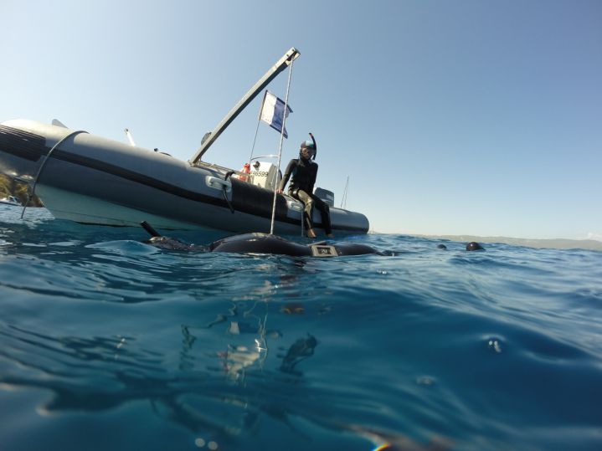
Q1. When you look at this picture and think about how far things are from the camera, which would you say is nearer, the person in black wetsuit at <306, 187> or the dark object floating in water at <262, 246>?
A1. The nearer to the camera, of the person in black wetsuit at <306, 187> and the dark object floating in water at <262, 246>, is the dark object floating in water.

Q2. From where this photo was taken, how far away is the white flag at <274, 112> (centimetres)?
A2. The white flag at <274, 112> sits 430.9 cm from the camera.

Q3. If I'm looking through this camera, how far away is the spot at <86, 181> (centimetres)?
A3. The distance between the lens and the spot at <86, 181> is 294.9 cm.

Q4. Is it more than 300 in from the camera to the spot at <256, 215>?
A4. no

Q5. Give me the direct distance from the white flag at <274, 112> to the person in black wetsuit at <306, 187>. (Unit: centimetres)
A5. Straight-line distance, the white flag at <274, 112> to the person in black wetsuit at <306, 187>: 107.0 cm.

